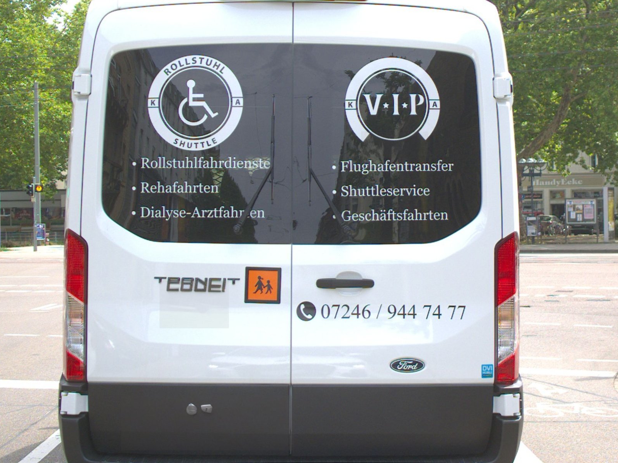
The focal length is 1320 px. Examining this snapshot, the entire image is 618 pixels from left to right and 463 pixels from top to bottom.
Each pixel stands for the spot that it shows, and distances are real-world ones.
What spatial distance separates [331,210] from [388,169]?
12.5 inches

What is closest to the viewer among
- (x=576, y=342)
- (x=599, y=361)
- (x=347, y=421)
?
(x=347, y=421)

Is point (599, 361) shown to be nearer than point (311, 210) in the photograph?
No

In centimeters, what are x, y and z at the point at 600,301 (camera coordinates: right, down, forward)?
(485, 116, 2203)

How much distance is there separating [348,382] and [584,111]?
212ft

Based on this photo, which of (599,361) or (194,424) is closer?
(194,424)

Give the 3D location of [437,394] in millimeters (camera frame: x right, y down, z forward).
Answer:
(513, 646, 5284)

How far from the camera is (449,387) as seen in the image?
530 centimetres

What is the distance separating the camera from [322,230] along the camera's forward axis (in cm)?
536

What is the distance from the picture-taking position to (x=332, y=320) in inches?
208

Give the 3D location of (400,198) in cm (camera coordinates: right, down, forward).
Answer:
(37, -13, 532)

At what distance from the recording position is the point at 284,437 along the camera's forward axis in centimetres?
521

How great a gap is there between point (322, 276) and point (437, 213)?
58cm

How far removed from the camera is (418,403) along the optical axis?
17.2 ft

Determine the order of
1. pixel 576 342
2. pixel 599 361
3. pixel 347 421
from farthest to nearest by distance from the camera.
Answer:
pixel 576 342 → pixel 599 361 → pixel 347 421

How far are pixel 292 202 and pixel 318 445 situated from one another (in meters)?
0.96

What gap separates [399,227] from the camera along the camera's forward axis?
17.4ft

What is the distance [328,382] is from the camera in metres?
5.24

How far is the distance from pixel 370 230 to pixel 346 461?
91 cm

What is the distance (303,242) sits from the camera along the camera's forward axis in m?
5.28

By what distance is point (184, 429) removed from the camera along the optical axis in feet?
17.4

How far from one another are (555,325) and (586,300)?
153 inches

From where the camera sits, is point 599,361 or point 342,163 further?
point 599,361
